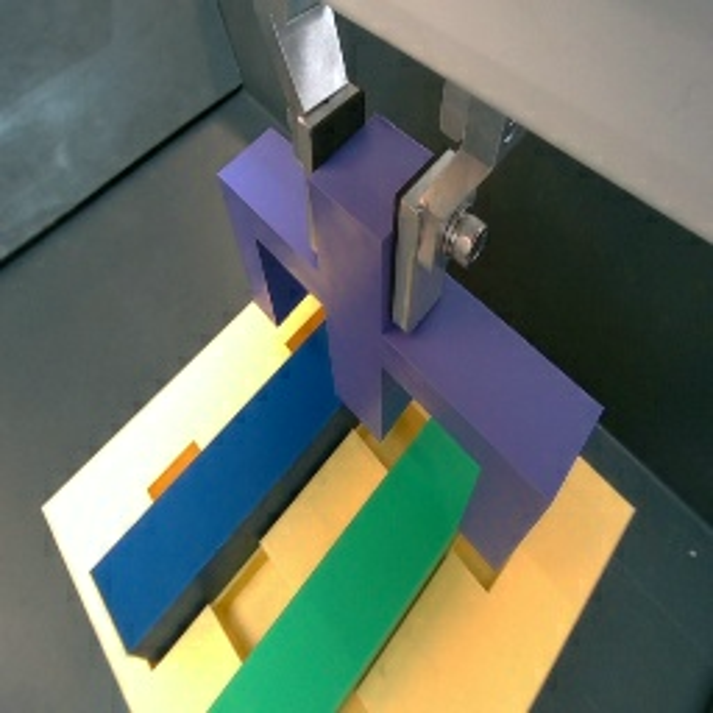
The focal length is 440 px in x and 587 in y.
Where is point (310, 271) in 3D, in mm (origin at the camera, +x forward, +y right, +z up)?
(164, -14, 24)

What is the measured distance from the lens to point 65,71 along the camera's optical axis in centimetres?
40.1

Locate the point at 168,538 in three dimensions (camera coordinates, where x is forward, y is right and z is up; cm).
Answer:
(20.6, -8.6, -6.5)

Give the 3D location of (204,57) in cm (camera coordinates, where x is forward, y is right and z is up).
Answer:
(45.2, -15.1, 23.5)

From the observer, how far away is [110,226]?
40.2 centimetres

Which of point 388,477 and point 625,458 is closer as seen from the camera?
point 388,477

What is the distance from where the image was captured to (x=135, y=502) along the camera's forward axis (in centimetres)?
24.1

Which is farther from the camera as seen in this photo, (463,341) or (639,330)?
(639,330)

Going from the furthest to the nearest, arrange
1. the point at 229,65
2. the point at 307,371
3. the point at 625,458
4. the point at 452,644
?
the point at 229,65
the point at 625,458
the point at 307,371
the point at 452,644

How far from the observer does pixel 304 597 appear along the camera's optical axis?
0.632ft

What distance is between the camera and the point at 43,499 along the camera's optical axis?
0.984ft

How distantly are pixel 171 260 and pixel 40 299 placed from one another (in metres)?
0.113

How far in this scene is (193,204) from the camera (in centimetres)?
40.8

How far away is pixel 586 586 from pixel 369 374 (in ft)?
0.469

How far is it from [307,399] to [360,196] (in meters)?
0.121

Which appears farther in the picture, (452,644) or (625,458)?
(625,458)

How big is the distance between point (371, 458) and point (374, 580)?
0.199 feet

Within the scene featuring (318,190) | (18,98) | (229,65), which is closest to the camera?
(318,190)

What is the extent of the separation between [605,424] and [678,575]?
0.078 meters

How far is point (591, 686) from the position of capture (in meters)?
0.243

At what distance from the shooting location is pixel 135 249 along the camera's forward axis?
0.389 metres

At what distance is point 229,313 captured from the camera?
0.356 meters

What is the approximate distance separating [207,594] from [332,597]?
0.070 m
